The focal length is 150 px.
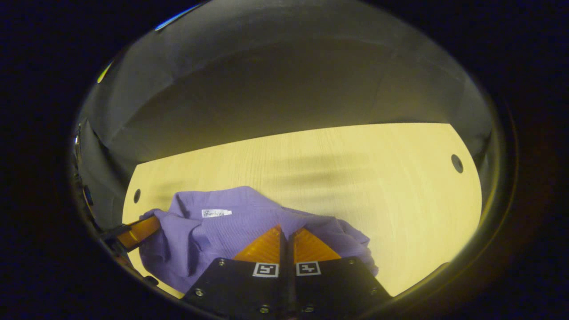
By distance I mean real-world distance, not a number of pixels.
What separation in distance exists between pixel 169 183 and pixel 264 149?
24.9cm

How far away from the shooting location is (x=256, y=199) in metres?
0.186

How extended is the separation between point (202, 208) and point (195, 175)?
96 mm

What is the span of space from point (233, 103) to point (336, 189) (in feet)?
0.708

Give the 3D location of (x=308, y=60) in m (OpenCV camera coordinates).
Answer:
(0.030, -0.150, 0.134)

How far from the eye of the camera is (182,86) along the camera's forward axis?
14.9cm

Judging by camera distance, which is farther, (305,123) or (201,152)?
(201,152)

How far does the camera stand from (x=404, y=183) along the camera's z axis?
0.165 metres

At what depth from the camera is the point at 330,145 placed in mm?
237

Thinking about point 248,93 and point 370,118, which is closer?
point 248,93

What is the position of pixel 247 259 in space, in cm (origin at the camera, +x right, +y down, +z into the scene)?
(-2.6, 7.6, 7.5)

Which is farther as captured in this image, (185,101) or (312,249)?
(185,101)

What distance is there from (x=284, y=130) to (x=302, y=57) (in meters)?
0.159

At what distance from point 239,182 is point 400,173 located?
269mm

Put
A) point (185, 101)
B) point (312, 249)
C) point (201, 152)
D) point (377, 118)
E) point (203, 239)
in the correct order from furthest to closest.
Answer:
point (201, 152), point (377, 118), point (185, 101), point (203, 239), point (312, 249)

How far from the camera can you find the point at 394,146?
0.689 ft

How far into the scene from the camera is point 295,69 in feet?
0.486

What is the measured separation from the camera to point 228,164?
0.828 ft

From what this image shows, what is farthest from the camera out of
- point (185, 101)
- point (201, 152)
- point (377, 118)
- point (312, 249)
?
point (201, 152)

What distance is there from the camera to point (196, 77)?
14.0cm

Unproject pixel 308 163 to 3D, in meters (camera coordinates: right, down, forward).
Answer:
(0.038, -0.001, 0.223)

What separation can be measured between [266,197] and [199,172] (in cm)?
16.2

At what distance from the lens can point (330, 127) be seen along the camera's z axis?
261mm
